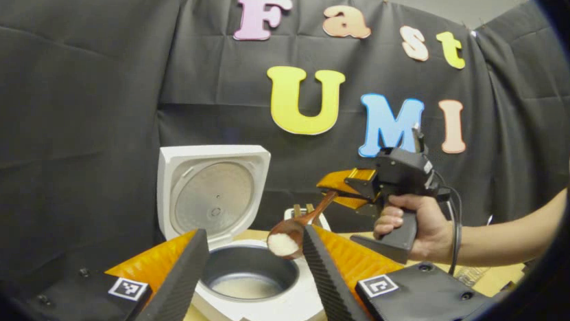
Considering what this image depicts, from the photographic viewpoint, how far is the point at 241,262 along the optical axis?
519mm

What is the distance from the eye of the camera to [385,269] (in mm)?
90

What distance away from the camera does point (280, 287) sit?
0.483 metres

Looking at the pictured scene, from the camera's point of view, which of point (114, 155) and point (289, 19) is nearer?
point (114, 155)

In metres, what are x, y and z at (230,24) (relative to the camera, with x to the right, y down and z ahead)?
(-0.251, -0.774, 0.880)

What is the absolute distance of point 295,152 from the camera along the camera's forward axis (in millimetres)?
969

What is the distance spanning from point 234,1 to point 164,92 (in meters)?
0.687

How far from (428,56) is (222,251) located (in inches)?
54.19

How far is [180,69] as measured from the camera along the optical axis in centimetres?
88.2

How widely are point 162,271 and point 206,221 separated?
1.283 ft

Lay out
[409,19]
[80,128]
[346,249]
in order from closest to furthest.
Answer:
1. [346,249]
2. [80,128]
3. [409,19]

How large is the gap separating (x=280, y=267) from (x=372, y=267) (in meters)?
0.468

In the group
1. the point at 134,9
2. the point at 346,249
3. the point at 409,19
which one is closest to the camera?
the point at 346,249

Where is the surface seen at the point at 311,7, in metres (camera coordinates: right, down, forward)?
(0.178, -0.898, 0.886)

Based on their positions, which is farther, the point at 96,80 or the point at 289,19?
the point at 289,19

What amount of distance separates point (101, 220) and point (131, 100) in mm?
566

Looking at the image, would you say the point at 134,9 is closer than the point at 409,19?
Yes

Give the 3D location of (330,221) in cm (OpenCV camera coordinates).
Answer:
(22.6, 33.9, 102.0)

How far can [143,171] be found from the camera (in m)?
0.816

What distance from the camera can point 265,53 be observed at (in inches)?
35.84

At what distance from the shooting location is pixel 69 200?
45.0 centimetres

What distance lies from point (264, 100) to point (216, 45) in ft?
1.333

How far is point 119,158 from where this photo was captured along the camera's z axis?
0.671 m
